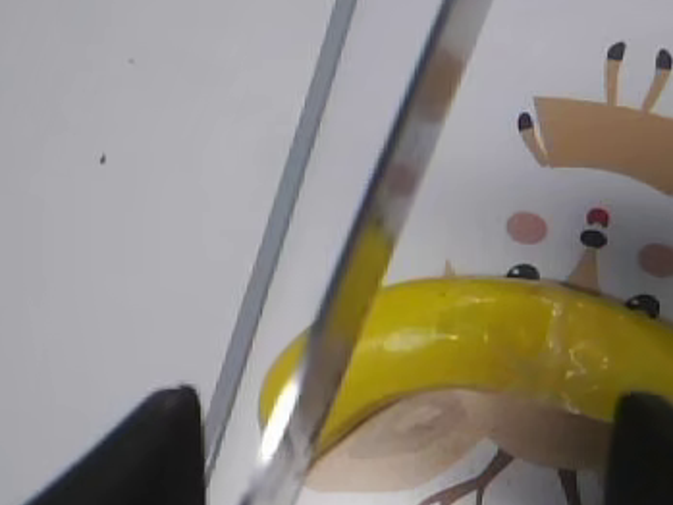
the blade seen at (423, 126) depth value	30.6 centimeters
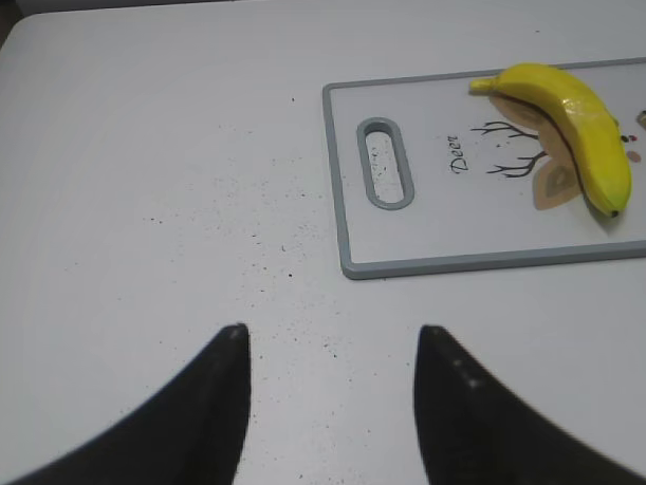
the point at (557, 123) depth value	43.9 centimeters
